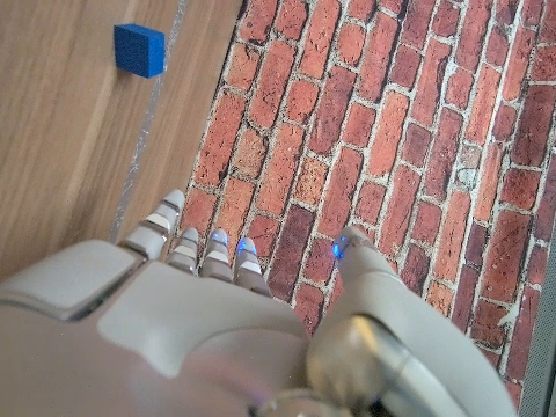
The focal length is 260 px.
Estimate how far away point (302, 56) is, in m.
0.559
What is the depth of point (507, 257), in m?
0.580
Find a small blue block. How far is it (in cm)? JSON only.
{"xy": [138, 41], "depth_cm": 17.8}
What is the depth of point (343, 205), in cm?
55.2
